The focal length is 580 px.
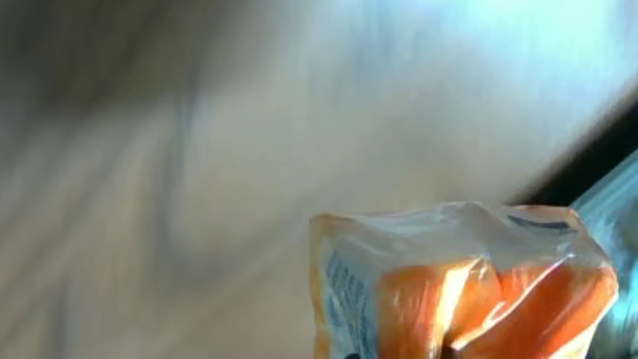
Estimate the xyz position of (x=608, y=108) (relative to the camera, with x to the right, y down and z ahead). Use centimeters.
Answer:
(13.3, -3.3, 24.8)

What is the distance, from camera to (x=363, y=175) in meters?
0.202

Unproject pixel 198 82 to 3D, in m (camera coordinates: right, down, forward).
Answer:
(-0.027, -0.022, 0.136)

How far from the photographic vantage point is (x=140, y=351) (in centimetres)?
23.6

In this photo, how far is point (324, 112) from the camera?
0.164 m

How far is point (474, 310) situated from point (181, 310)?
163 millimetres

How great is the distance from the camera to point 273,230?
206mm

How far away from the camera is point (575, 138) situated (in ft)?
0.852

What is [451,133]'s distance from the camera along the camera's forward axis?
0.205 m

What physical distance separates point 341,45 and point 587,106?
0.472 ft

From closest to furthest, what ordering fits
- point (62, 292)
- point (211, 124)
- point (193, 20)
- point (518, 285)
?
point (518, 285), point (193, 20), point (211, 124), point (62, 292)

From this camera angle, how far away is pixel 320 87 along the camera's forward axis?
155mm

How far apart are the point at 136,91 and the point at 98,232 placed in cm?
5.2

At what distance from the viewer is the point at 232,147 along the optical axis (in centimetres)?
15.9

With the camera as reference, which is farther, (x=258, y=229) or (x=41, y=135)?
(x=258, y=229)

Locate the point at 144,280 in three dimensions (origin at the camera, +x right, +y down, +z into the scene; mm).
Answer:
(-56, 33, 195)

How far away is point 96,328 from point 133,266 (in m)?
0.037

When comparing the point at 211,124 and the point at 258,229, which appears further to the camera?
the point at 258,229

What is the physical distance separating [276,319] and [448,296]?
0.206m

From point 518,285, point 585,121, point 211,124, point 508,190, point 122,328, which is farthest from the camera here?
point 508,190

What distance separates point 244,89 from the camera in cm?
14.4

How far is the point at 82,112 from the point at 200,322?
0.133m

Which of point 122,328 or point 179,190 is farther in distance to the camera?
point 122,328
